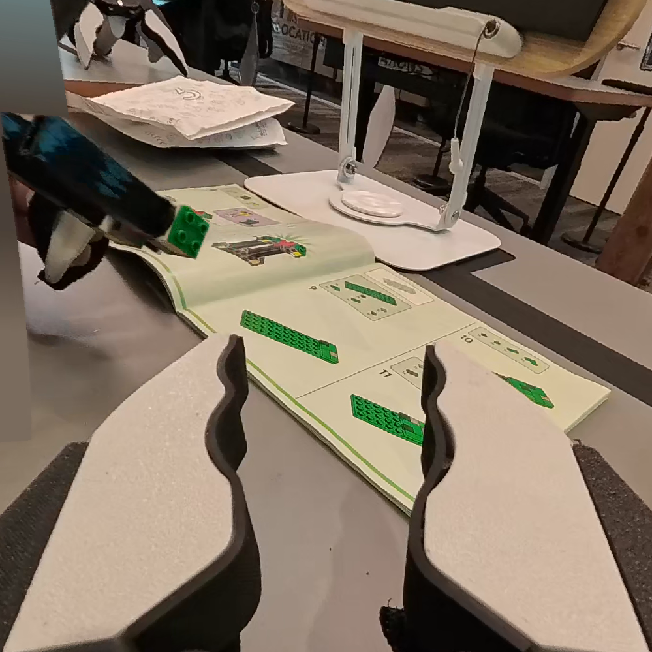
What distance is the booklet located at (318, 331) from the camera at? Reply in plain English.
The distance from the camera to the booklet located at (318, 331) is 32.0 cm.
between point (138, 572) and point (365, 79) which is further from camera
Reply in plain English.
Of point (138, 572) and point (365, 79), the more distant from the viewpoint is point (365, 79).
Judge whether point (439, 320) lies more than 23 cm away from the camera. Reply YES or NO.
YES
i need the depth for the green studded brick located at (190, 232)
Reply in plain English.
The green studded brick located at (190, 232) lies at roughly 21.5 cm from the camera.
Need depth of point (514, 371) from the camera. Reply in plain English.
Point (514, 371) sits 31.8 cm from the camera.
